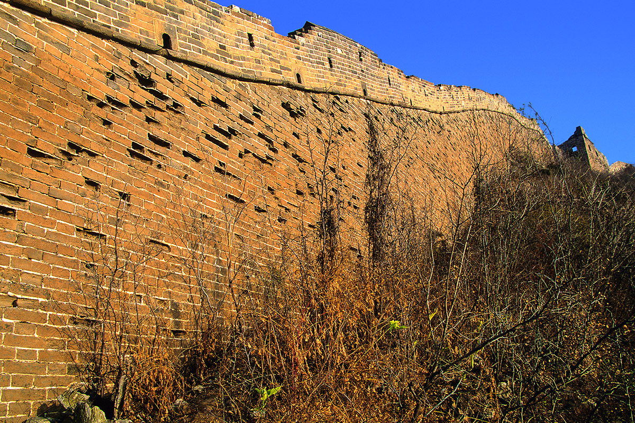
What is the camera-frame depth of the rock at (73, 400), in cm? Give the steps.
Edge pixels: (65, 408), (89, 395)
Real size across the line of sight ≈ 20.6 cm
Apparent size = √((89 - 65)² + (408 - 395)²) = 27 px
Focal length ≈ 410 px
Depth = focal length · real size / apparent size = 410 · 20.6 / 27 = 312.8 cm
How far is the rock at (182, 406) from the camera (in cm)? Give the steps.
Edge pixels: (171, 407), (191, 407)
Real size across the line of sight ≈ 17.6 cm
Apparent size = 191 - 171 = 20 px
Depth = focal length · real size / apparent size = 410 · 17.6 / 20 = 360.8 cm
